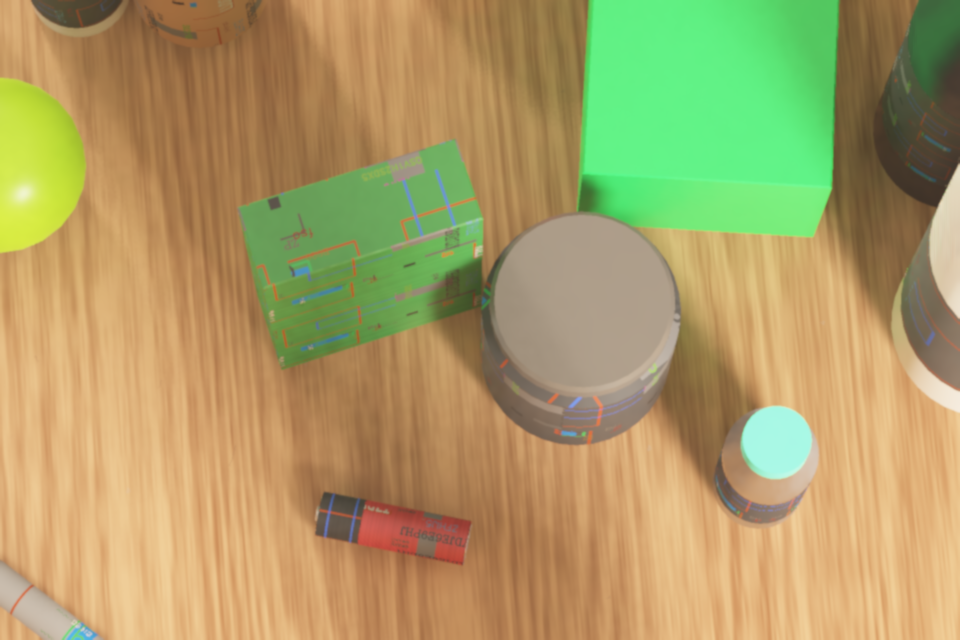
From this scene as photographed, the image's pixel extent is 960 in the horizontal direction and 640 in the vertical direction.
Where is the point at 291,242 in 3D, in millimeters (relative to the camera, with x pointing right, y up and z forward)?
(-80, 33, 1696)

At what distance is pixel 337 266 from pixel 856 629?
0.32m

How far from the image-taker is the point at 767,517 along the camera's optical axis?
181.7 cm

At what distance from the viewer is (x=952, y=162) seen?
5.905ft

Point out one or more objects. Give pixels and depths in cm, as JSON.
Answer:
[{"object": "battery", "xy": [392, 528], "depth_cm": 182.7}, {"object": "jar", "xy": [578, 328], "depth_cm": 174.9}]

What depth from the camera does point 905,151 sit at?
6.001ft

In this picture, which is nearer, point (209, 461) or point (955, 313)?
point (955, 313)

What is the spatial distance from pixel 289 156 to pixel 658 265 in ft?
0.72

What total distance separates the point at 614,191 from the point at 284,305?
17.4 cm

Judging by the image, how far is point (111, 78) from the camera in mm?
1893

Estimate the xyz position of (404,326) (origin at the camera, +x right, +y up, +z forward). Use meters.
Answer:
(-0.035, -0.003, 1.857)

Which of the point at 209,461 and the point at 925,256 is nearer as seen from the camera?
the point at 925,256

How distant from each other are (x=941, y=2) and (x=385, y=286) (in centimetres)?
27.6

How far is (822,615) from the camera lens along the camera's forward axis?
6.038 ft

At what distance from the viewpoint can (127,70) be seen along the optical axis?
6.213 feet

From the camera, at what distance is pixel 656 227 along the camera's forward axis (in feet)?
6.16

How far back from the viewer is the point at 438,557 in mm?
1831
